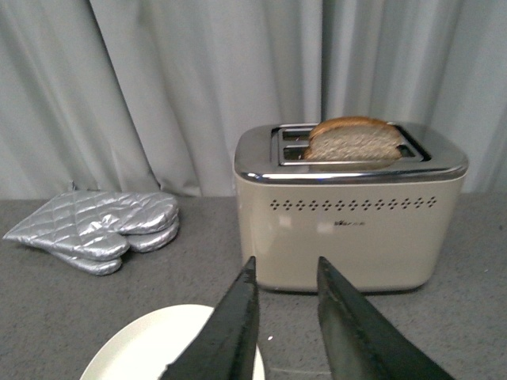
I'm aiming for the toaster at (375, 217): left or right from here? right
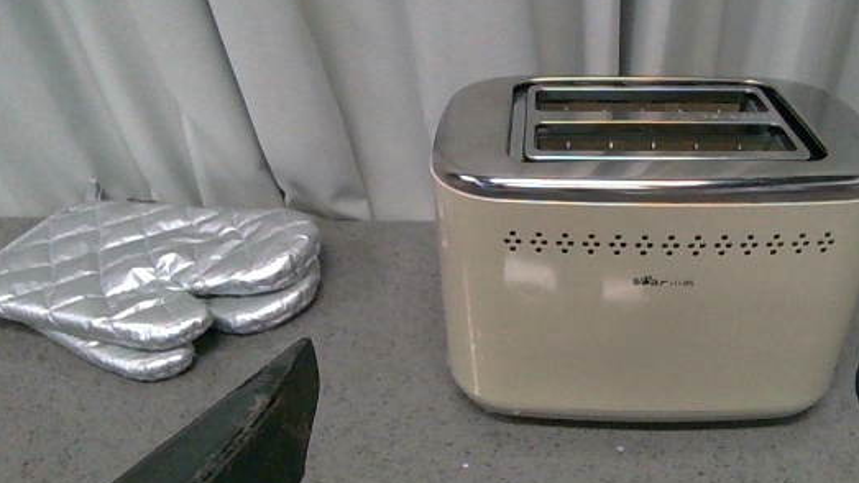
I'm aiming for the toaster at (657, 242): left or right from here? right
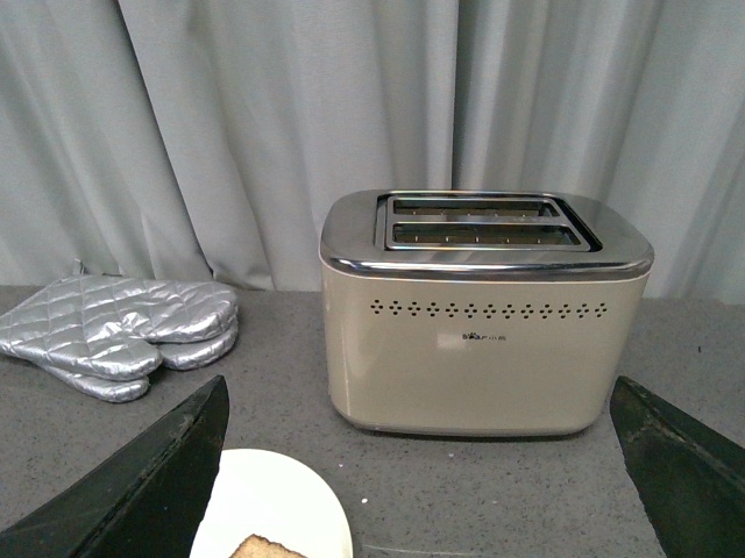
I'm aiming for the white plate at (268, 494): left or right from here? left
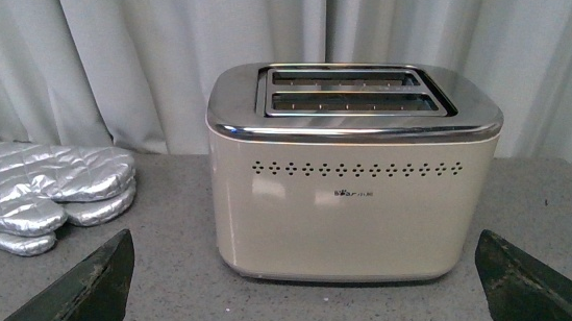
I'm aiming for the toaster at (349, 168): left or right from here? right
